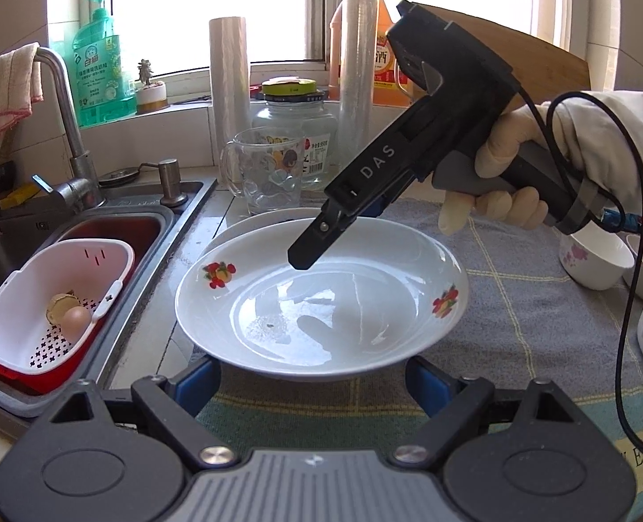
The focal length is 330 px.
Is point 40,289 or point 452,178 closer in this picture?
point 452,178

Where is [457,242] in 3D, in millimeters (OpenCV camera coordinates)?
(154, -22, 354)

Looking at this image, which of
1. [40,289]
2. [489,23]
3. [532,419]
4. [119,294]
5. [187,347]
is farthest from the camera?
[489,23]

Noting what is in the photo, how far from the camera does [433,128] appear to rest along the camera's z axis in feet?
0.509

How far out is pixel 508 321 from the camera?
260 millimetres

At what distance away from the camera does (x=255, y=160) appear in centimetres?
32.4

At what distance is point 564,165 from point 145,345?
0.331 m

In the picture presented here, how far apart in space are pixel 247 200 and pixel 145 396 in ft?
1.025

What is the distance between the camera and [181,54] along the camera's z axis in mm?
548

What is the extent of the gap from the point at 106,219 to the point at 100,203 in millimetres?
54

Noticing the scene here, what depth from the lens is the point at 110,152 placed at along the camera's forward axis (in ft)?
1.671

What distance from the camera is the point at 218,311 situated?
19.5 centimetres

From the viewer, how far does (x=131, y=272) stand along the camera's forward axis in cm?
31.1

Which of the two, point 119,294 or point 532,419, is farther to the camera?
point 119,294

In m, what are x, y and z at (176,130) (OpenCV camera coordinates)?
(-0.247, -0.228, 0.498)

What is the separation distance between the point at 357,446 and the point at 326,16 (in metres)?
0.664

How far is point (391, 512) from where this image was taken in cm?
4.3

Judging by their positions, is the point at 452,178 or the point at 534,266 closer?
the point at 452,178

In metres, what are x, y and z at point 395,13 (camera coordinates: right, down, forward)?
(0.118, -0.392, 0.401)

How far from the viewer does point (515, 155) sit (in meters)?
0.174

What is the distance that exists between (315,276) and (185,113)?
422 millimetres

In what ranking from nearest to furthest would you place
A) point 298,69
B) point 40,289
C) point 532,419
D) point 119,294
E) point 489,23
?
point 532,419 → point 119,294 → point 40,289 → point 489,23 → point 298,69

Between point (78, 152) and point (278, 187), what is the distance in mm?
338
